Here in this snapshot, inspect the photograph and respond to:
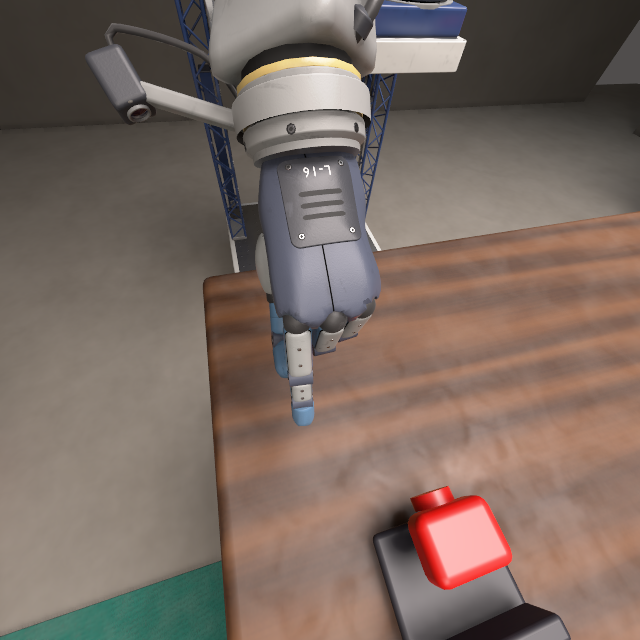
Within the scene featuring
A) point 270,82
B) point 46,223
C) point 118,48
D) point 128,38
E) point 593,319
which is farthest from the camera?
point 128,38

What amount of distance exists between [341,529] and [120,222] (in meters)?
1.74

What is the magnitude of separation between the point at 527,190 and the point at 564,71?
1.80m

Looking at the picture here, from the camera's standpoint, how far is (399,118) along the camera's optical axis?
2.40m

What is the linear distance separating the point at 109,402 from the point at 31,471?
0.807ft

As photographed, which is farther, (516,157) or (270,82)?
(516,157)

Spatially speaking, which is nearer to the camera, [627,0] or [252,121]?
[252,121]

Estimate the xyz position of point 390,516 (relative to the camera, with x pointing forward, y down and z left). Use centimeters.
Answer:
(22.1, 15.0, -5.4)

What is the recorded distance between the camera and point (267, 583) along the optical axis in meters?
0.20

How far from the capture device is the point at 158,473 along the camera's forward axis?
2.793 feet

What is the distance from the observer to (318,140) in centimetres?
12.2

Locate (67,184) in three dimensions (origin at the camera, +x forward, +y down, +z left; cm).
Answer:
(162.0, -75.8, 141.3)

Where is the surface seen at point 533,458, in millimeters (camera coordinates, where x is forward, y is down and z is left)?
(251, 120, -185)

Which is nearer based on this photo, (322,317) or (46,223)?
(322,317)

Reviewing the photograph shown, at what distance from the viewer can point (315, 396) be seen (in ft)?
0.89

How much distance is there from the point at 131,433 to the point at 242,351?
0.86 m

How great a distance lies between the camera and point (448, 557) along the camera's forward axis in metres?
0.16

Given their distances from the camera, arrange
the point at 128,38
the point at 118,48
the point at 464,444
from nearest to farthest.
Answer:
1. the point at 118,48
2. the point at 464,444
3. the point at 128,38

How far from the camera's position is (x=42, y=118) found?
6.322 feet

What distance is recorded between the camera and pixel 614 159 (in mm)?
2205

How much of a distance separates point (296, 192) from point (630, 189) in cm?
291.8

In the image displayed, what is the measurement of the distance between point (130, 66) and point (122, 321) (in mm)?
1220

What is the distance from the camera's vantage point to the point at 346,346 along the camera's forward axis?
304 millimetres
